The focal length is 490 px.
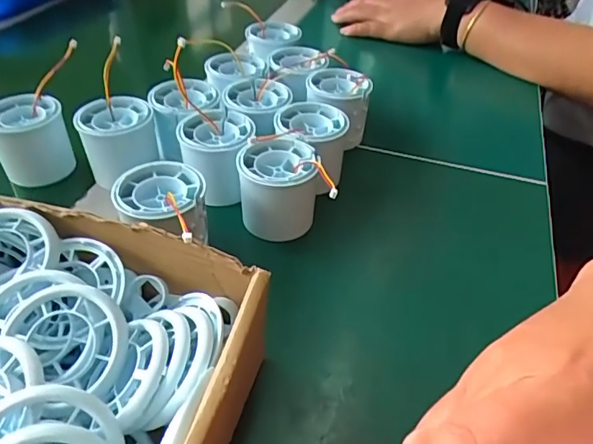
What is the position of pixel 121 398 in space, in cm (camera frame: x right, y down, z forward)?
(-7.3, 7.4, 20.8)

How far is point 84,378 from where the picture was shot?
0.716 ft

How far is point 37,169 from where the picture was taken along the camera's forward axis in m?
0.38

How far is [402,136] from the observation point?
2.287 feet

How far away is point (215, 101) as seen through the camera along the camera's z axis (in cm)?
38.6

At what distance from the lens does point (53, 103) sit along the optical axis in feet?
1.25

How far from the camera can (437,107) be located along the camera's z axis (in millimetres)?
639

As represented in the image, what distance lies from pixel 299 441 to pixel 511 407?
124 mm

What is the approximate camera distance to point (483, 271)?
43.1cm

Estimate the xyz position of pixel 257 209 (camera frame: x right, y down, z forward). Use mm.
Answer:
(-26, -8, 330)

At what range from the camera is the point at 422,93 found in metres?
0.64

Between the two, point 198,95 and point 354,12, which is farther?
point 354,12

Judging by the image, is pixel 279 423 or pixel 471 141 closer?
pixel 279 423

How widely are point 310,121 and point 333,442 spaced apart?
0.23 metres

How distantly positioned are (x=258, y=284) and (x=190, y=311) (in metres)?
0.04

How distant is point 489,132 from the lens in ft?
2.16

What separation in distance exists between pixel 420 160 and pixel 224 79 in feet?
0.59

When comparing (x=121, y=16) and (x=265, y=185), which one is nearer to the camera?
(x=265, y=185)

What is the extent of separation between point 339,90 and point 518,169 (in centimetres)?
38.6

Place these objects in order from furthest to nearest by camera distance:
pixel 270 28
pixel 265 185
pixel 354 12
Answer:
pixel 354 12, pixel 270 28, pixel 265 185

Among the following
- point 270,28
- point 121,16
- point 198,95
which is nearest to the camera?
point 198,95

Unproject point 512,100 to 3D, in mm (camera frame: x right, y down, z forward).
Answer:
(264, -149, 604)
